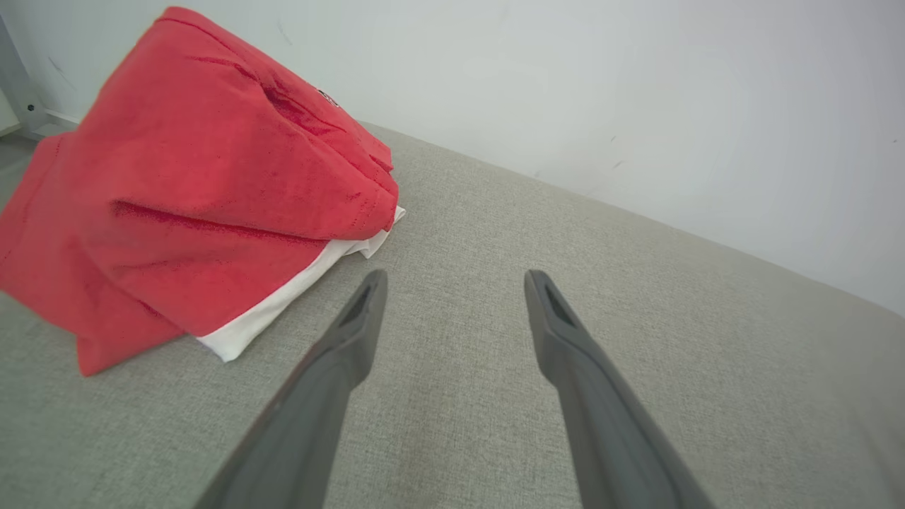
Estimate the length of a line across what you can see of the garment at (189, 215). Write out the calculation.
True span ≈ 16.6 cm
Endpoints: (76, 336), (312, 85)
Span in the image = √((312 − 76)² + (336 − 85)²) = 345 px
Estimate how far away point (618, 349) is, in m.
0.233
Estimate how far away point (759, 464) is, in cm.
20.1
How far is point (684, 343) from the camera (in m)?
0.255
